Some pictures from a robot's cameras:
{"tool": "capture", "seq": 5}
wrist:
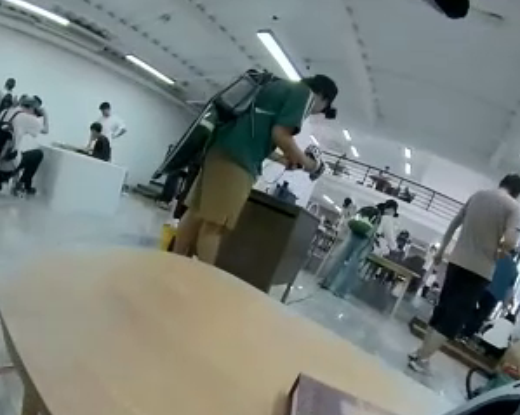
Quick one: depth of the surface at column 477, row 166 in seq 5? About 11.1 feet
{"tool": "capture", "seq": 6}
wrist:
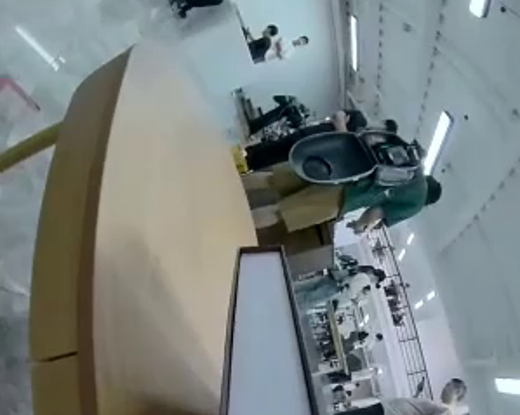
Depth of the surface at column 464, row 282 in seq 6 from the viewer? About 10.6 feet
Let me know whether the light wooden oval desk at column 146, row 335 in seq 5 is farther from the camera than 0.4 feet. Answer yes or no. Yes
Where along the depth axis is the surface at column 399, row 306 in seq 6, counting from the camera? About 16.4 feet
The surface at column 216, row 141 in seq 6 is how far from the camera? About 2.1 feet
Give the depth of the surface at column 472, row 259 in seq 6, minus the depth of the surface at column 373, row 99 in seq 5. -2.4 feet
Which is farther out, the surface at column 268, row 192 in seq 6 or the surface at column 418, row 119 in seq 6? The surface at column 418, row 119 in seq 6
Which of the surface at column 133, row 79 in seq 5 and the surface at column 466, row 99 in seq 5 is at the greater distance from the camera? The surface at column 133, row 79 in seq 5
